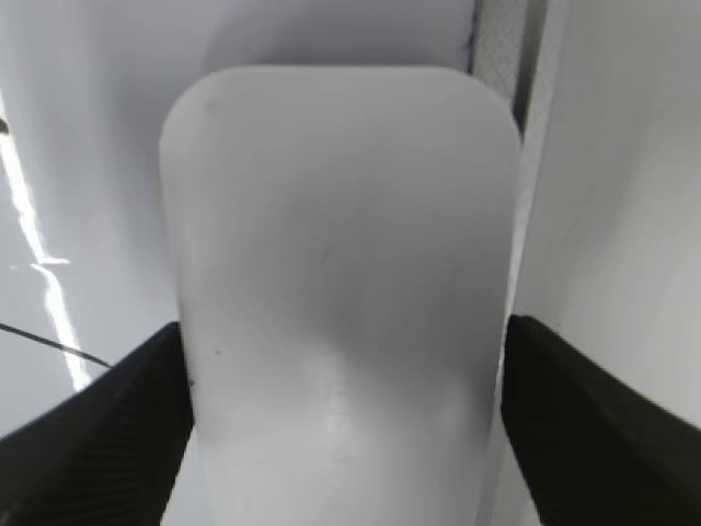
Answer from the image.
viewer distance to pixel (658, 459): 69 millimetres.
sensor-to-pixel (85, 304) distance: 157 millimetres.
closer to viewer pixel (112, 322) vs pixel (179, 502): Pixel (112, 322).
